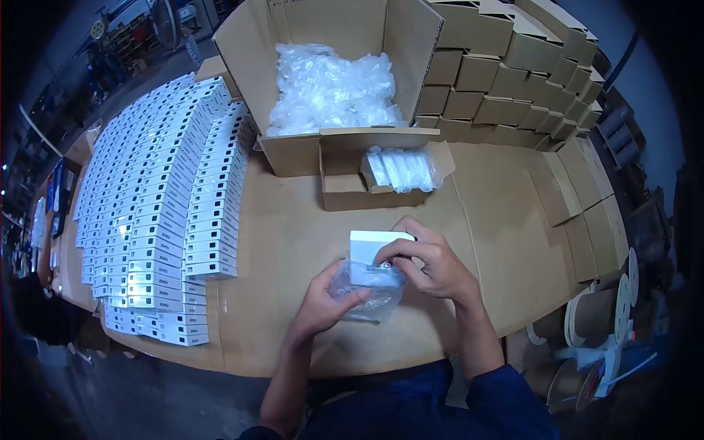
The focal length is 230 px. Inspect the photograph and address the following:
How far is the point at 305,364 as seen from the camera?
332mm

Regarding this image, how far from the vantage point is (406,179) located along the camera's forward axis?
420 mm

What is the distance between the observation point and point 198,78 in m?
0.413

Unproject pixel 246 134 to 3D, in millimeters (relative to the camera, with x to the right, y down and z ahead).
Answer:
(-255, -219, 504)

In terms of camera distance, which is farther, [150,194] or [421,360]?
[421,360]

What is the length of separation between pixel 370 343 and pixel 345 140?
16.65 inches

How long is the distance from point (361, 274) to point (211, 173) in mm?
384

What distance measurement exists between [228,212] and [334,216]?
0.759ft

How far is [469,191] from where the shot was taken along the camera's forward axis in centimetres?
52.3

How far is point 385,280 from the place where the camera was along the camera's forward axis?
32.1 cm

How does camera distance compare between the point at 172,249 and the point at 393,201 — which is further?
the point at 393,201

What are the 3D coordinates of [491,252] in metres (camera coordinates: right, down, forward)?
(0.357, 0.078, 0.472)

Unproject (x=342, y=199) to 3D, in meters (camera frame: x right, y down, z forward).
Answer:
(-0.009, -0.045, 0.490)

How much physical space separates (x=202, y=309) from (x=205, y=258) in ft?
0.452

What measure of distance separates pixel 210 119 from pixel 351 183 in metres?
0.408

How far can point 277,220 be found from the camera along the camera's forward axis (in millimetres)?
477

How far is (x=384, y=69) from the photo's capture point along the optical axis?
437 mm

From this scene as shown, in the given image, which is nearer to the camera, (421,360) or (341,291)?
(341,291)

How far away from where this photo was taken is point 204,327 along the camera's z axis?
1.253 feet

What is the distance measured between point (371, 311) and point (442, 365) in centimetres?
28.2

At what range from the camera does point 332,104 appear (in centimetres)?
47.5
